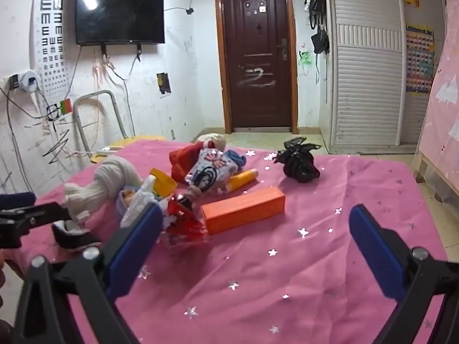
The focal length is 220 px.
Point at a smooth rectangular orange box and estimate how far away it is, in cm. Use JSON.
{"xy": [244, 209], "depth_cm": 22.5}
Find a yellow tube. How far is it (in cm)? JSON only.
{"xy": [244, 178], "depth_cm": 30.4}
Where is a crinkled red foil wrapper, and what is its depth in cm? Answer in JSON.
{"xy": [184, 225], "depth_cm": 18.1}
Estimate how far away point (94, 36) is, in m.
0.89
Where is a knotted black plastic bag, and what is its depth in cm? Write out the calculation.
Position in the image: (299, 161)
Edges: (290, 178), (309, 143)
Apparent size = √((309 − 290)² + (178 − 143)²) = 40 px
Actual size ≈ 5.9 cm
Distance from the camera = focal length × actual size ÷ apparent size = 220 × 5.9 ÷ 40 = 32.5 cm
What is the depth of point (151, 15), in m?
1.39
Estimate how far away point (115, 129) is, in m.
1.23
